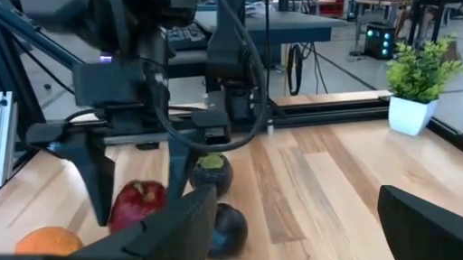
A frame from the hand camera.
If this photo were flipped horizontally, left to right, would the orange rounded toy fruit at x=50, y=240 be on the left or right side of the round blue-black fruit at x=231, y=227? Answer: right
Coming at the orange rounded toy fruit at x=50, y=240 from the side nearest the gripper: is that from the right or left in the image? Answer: right
